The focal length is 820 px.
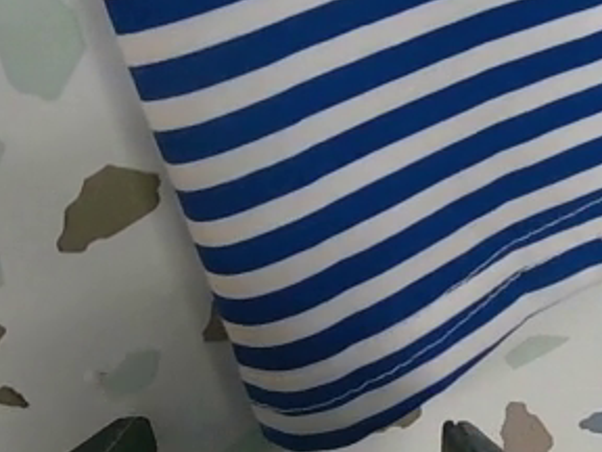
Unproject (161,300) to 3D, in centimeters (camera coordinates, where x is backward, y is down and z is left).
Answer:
(-14.3, 1.3, 2.4)

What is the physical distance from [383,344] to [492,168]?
0.04 m

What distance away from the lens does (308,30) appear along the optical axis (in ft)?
0.41

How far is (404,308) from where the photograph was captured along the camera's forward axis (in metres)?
0.14

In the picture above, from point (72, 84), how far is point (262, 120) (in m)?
0.03

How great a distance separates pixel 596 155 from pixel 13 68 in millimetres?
102

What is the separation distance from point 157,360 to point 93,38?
0.184 ft

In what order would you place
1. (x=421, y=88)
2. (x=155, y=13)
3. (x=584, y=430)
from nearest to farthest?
(x=155, y=13), (x=421, y=88), (x=584, y=430)

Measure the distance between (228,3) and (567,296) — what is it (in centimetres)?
8.7

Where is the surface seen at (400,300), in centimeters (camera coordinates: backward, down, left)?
(-14.1, 1.3, -1.7)

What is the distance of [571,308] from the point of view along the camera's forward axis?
17.3cm

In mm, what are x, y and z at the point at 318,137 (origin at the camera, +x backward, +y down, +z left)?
(-129, -14, -3)

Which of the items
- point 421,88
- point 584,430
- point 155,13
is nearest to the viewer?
point 155,13

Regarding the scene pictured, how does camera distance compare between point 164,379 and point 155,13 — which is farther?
point 164,379

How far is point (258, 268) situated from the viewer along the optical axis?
13.0cm

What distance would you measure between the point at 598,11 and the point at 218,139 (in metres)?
0.07

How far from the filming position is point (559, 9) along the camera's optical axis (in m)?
0.14

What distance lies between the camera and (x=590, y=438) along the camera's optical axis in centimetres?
18.9

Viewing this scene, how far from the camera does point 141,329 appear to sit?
0.470 feet

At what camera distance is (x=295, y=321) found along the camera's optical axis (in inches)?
5.29

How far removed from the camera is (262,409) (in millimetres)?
143

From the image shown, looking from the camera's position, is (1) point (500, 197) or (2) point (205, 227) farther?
(1) point (500, 197)
